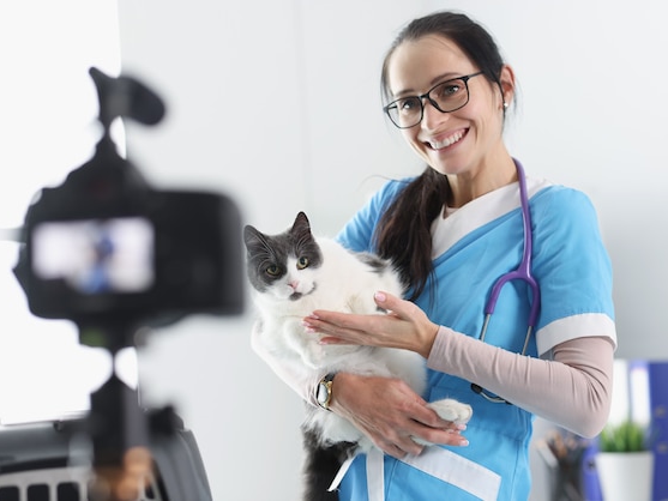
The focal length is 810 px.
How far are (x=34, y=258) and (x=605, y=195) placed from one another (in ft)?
8.85

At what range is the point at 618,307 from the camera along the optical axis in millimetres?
2699

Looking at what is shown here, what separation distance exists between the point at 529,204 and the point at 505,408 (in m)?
0.30

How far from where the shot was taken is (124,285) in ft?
0.86

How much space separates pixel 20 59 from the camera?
59 centimetres

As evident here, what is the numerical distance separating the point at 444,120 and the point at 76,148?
0.84m

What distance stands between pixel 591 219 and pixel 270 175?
1108 mm

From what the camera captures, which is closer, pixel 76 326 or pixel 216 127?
pixel 76 326

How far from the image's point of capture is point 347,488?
46.7 inches

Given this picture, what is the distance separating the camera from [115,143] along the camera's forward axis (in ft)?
0.90

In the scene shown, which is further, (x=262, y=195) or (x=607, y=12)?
(x=607, y=12)

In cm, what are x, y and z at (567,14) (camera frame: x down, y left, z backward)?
(-83, -82, -285)

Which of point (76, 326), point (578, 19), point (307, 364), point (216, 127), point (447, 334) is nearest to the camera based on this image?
point (76, 326)

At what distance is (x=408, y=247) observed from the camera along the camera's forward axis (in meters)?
1.24

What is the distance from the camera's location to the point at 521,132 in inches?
118

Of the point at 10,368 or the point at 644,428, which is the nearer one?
the point at 10,368

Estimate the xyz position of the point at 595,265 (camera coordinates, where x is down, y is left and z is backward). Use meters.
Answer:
(0.02, -0.35, -1.09)

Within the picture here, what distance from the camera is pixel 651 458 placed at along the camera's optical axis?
2.33 metres

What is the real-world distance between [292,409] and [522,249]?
4.54 feet

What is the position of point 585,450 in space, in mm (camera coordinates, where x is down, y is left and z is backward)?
(622, -784, -2520)

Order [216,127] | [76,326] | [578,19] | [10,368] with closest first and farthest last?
1. [76,326]
2. [10,368]
3. [216,127]
4. [578,19]

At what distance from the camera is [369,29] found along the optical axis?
307cm

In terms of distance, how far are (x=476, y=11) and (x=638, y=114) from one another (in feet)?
2.81
